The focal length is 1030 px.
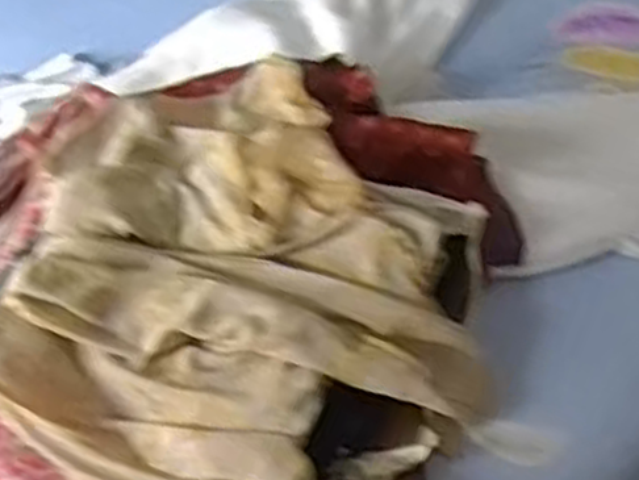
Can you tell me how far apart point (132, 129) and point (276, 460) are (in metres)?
0.436

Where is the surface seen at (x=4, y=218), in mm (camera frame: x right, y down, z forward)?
(-335, -22, 1109)

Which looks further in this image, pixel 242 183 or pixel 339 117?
pixel 339 117

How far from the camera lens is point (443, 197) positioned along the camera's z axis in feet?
3.660

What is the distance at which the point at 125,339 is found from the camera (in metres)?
0.978

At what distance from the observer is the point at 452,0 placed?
1414 mm

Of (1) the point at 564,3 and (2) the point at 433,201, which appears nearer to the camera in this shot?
(2) the point at 433,201

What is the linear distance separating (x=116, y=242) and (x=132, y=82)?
1.159 ft

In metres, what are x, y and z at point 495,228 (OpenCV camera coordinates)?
(0.190, -0.013, 1.116)

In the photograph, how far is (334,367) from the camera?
94.9 cm

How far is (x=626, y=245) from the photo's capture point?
1.098m

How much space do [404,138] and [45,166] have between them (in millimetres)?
390

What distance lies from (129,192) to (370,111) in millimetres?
299

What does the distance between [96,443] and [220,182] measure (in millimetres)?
297

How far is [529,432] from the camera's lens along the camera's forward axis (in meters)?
0.987

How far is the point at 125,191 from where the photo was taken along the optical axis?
3.520 ft

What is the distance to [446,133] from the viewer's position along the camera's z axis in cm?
115.8

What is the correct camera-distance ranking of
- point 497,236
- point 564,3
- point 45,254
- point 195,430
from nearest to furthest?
point 195,430
point 45,254
point 497,236
point 564,3

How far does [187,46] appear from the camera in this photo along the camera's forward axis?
132.5cm

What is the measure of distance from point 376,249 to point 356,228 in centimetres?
3.0

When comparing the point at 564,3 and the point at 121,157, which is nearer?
the point at 121,157

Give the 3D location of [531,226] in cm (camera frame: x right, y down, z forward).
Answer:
(22.9, -1.4, 110.9)

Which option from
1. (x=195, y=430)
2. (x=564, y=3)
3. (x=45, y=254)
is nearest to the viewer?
(x=195, y=430)
